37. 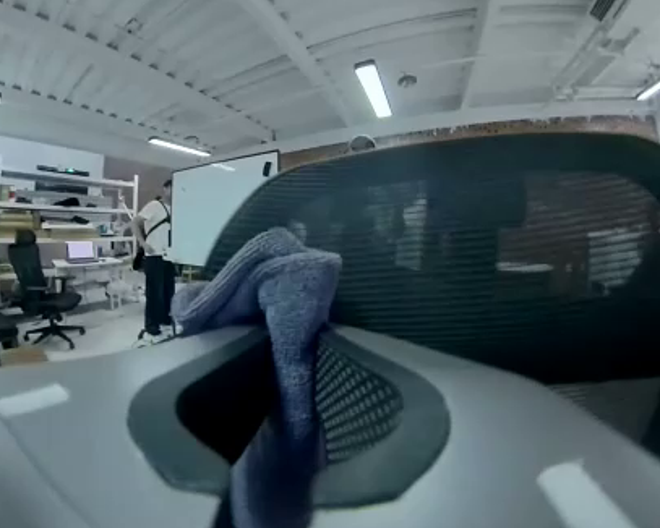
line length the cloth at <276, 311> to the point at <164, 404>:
5 cm
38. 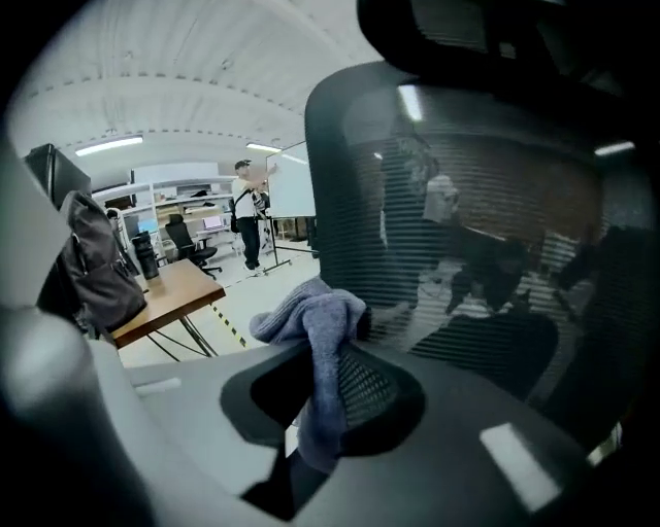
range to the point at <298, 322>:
11 cm
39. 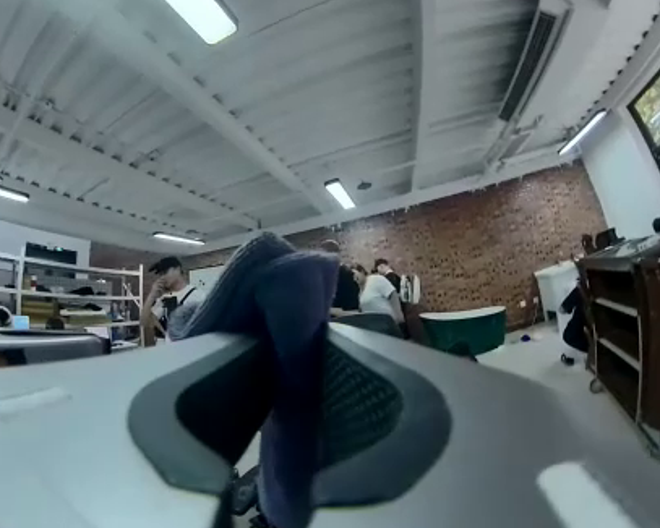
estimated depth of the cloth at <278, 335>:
10 cm
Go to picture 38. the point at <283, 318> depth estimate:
11 cm
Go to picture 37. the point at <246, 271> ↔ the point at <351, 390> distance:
6 cm
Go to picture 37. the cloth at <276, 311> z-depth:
10 cm
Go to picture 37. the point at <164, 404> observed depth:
5 cm
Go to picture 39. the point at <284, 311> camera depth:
10 cm
